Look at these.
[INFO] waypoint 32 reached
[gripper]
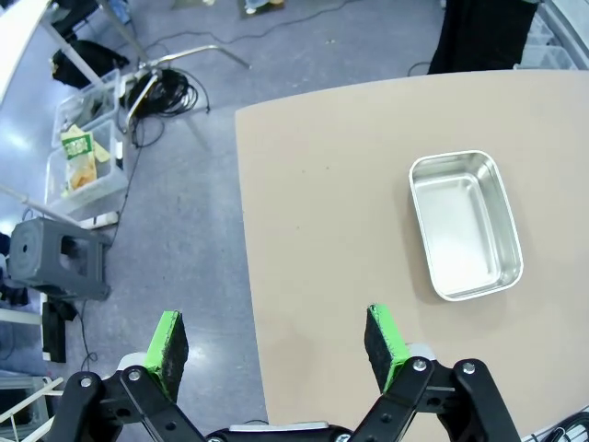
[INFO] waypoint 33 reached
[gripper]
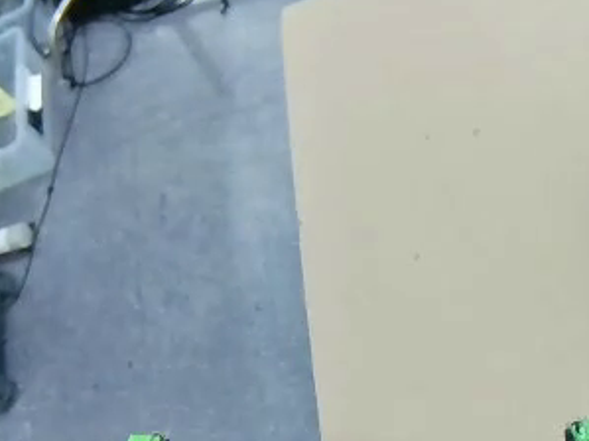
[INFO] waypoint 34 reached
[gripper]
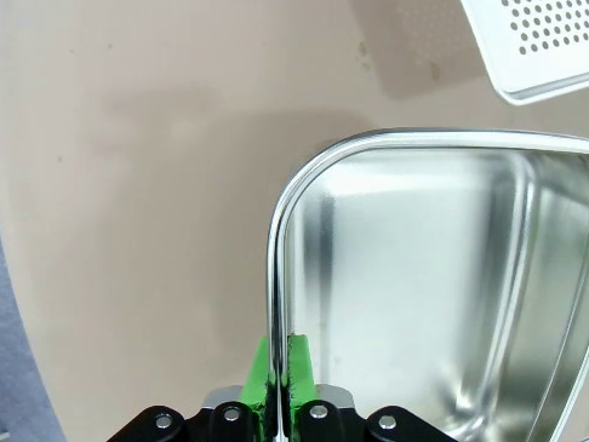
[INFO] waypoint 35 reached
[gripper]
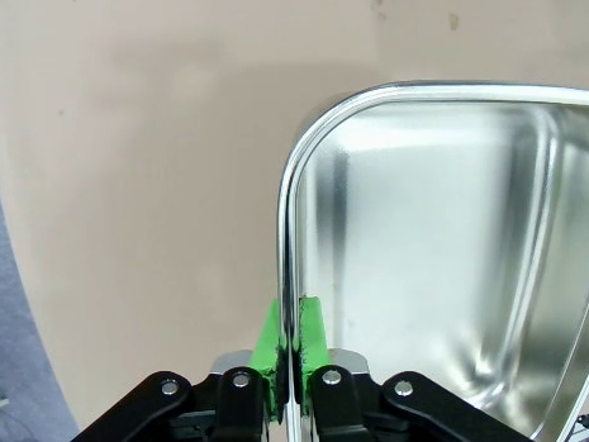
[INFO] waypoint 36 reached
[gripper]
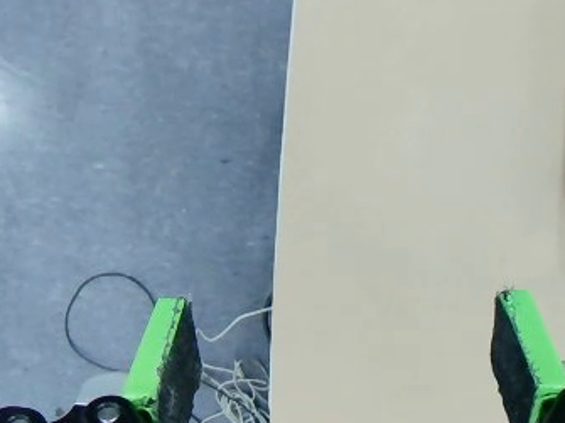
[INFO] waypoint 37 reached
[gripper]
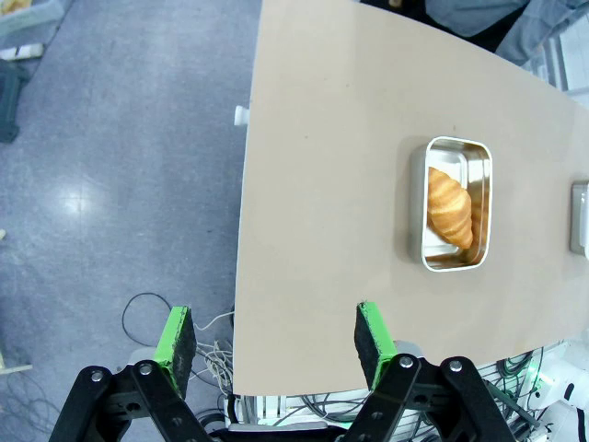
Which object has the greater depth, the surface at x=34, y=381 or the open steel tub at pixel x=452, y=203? The surface at x=34, y=381.
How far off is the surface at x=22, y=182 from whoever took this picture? 44.6 inches.
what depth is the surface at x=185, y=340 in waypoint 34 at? 13.6 inches.
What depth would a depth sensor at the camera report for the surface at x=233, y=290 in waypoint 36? 55.7 inches.
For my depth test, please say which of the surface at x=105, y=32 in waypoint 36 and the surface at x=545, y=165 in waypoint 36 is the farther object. The surface at x=105, y=32 in waypoint 36.
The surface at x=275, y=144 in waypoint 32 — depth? 19.8 inches.
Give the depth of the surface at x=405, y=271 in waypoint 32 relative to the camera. 16.5 inches.
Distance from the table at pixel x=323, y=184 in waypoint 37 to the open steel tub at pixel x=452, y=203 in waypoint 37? 7.3 inches.
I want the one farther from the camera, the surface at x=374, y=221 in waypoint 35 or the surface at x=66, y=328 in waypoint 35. The surface at x=66, y=328 in waypoint 35.
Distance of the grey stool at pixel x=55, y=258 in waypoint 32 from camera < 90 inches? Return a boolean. True
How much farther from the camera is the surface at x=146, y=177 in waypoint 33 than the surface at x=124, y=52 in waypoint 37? 20.0 inches.
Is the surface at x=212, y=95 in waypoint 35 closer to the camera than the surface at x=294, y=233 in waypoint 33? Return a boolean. True
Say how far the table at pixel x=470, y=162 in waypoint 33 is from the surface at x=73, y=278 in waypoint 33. 53.8 inches.
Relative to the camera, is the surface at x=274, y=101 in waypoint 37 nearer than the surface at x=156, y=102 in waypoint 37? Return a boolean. True
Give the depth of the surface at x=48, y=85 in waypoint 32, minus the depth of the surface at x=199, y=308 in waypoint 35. 70.8 inches.
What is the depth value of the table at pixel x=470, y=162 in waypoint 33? 18.3 inches.
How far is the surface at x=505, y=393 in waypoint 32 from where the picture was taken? 13.7 inches.
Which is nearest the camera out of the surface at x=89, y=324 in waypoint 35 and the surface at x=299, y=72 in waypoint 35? The surface at x=299, y=72 in waypoint 35.
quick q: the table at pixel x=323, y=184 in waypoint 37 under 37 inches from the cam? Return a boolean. True
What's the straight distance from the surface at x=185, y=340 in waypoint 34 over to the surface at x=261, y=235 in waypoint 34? 4.3 inches.
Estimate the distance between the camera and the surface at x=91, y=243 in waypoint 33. 65.7 inches.
